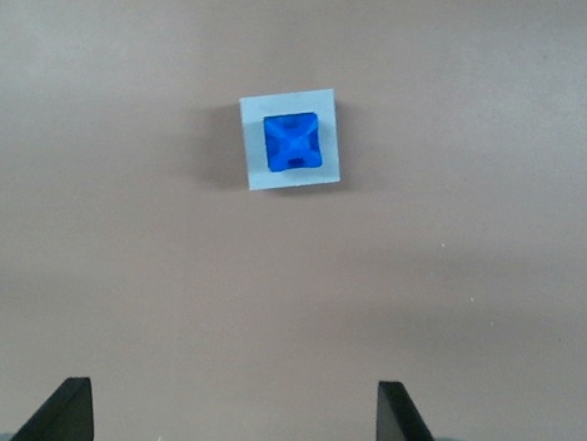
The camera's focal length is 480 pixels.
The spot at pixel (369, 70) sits 0.544 metres from the camera.
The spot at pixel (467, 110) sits 0.561 metres from the camera.
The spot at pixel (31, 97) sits 0.521 metres from the camera.
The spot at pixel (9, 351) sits 0.574 metres from the camera.
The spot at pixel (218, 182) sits 0.555 metres from the camera.
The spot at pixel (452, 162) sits 0.570 metres from the camera.
